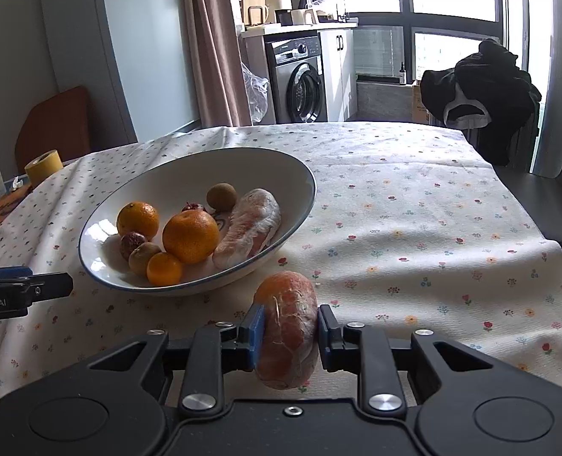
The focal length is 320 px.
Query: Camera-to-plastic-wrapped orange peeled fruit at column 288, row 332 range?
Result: 11.8 centimeters.
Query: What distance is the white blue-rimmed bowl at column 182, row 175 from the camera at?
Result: 33.1 centimeters.
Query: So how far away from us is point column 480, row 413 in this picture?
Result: 4.5 centimeters.
